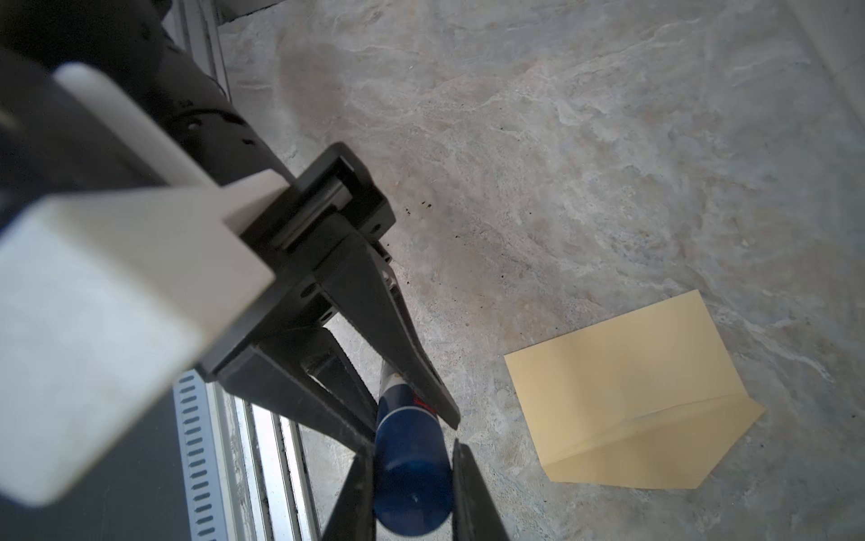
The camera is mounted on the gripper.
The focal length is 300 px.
Which would a lidar pulse from the camera bounce back from later: the envelope at (622, 393) or the blue tube at (411, 468)? the envelope
Adding atmospheric haze in post, where far objects fade toward gray, which of the blue tube at (411, 468) or the envelope at (622, 393) would fade more toward gray? the envelope
Suppose the blue tube at (411, 468) is pushed on its left side, camera view. Does it slide toward the envelope at (622, 393)? yes
In this frame rotated by 180 degrees, is the envelope at (622, 393) to the right or left of the blue tube at (411, 468)? left
